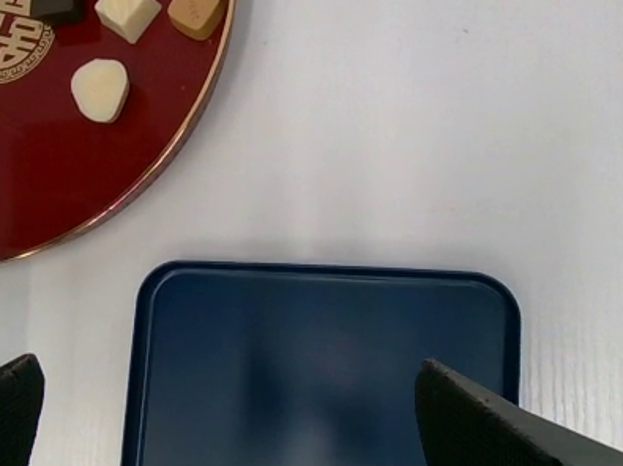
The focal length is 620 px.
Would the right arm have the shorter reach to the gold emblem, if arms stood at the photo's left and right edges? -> no
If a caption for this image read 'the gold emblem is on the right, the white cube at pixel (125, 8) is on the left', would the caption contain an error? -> yes
